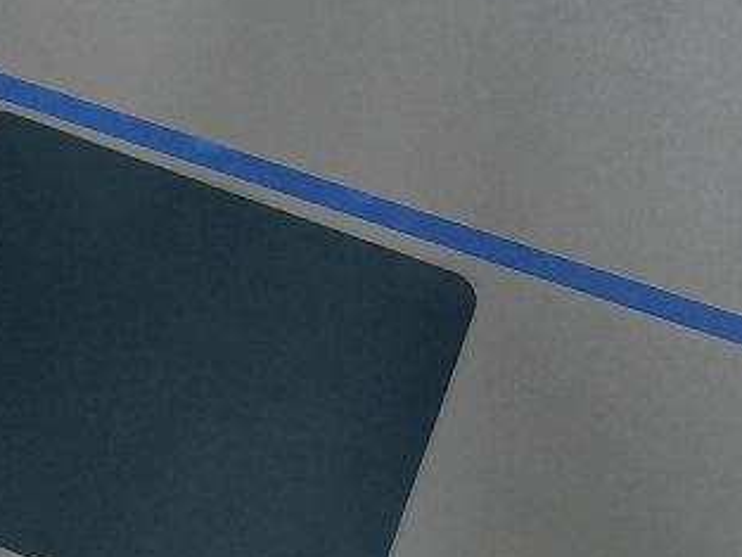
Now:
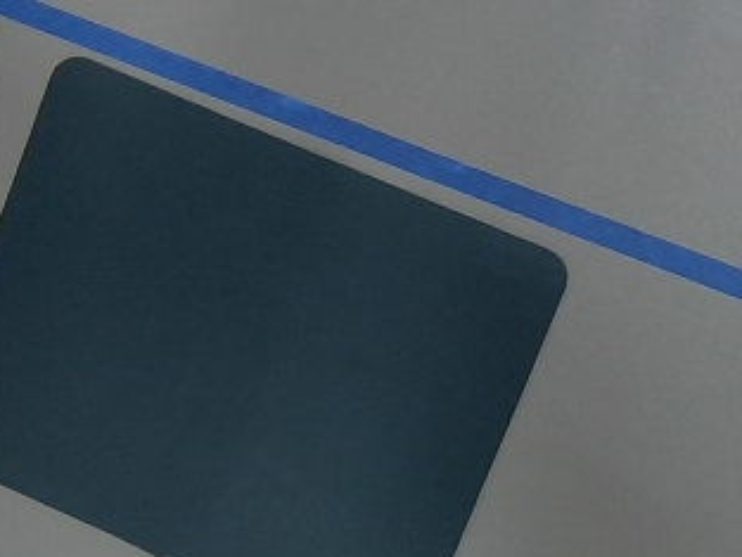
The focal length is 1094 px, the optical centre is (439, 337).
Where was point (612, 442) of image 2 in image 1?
[527, 455]
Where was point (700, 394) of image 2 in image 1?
[608, 405]
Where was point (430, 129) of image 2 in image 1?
[337, 163]
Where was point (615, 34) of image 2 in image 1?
[508, 64]
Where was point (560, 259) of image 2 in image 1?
[468, 282]
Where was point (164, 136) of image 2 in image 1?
[86, 182]
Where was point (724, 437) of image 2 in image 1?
[633, 445]
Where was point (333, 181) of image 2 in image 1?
[248, 218]
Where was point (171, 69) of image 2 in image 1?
[89, 119]
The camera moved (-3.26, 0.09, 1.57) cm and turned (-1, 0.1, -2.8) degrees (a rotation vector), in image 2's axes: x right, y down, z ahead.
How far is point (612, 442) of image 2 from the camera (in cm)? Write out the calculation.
Match in image 1: (527, 455)
Lens distortion: small
Without the rotation = (527, 455) rotated by (1, -0.1, 2.8) degrees = (520, 440)
Shift in x = 520 - 612 = -92 px
Pixels from centre = 520 - 439 = 81 px
Depth = (focal length * move right - pixels from centre * move ahead) / shift = (1094 * (-3.26) - 81 * 1.57) / (-92) = (-3566.44 - 127.17) / (-92) = -3693.61 / (-92) = 40.1 cm
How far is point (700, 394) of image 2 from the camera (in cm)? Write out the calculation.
Match in image 1: (608, 405)
Lens distortion: small
Without the rotation = (608, 405) rotated by (1, -0.1, 2.8) degrees = (603, 394)
Shift in x = 603 - 700 = -97 px
Pixels from centre = 603 - 439 = 164 px
Depth = (focal length * move right - pixels from centre * move ahead) / shift = (1094 * (-3.26) - 164 * 1.57) / (-97) = (-3566.44 - 257.48) / (-97) = -3823.92 / (-97) = 39.4 cm
